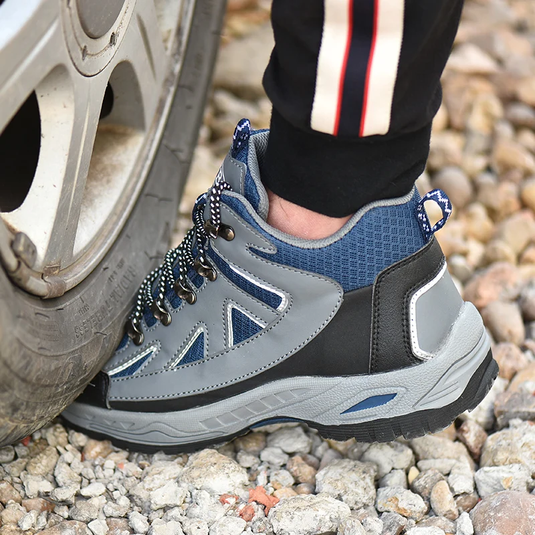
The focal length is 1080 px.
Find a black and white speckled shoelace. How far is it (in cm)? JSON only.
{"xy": [182, 263], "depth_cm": 72.2}
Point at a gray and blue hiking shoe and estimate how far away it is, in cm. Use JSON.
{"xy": [290, 328], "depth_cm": 68.7}
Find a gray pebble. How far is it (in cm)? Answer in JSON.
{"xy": [348, 482], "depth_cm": 69.5}
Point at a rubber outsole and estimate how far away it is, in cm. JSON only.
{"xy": [358, 431], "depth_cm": 70.0}
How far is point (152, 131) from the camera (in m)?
0.839
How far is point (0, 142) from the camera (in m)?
0.788
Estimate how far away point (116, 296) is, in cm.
75.3
